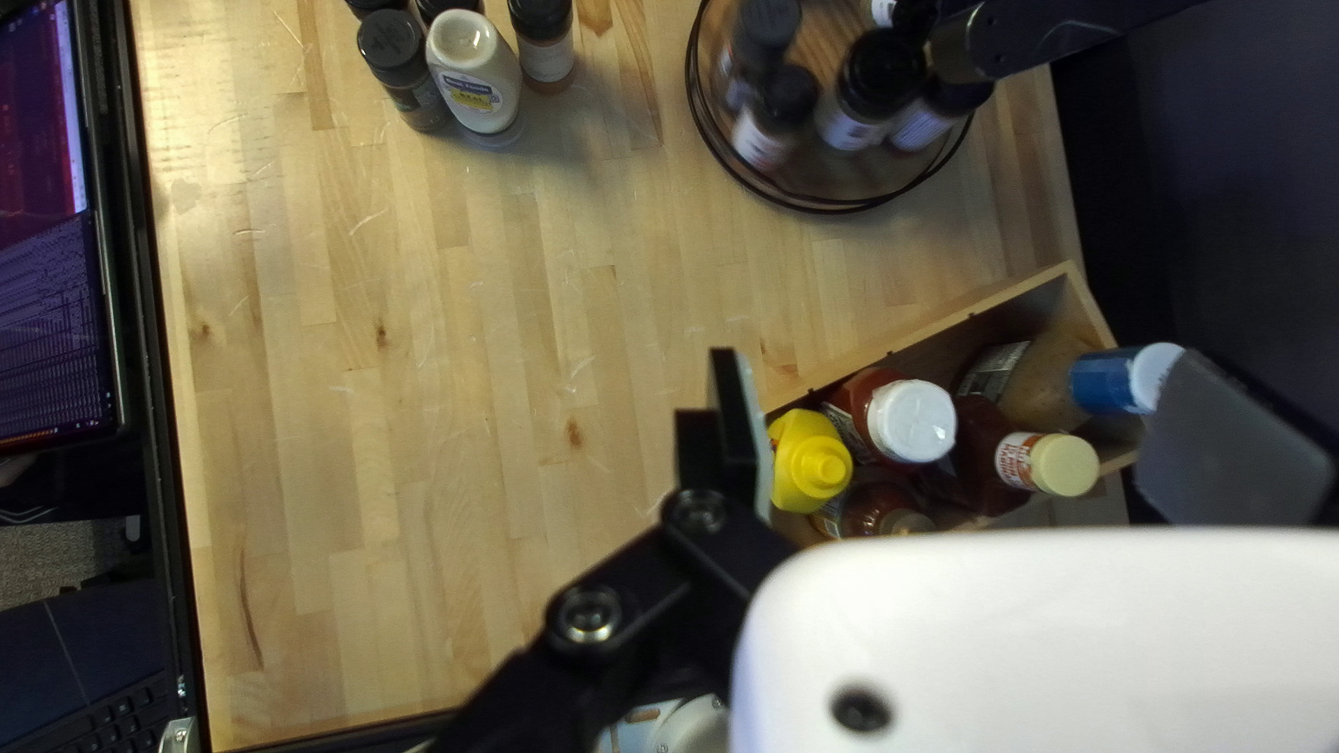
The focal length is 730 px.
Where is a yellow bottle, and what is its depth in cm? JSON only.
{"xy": [811, 464], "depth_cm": 45.9}
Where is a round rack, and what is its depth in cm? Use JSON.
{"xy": [830, 181], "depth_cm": 60.1}
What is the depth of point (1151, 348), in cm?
40.2
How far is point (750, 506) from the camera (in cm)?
12.1
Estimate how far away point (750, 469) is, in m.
0.122
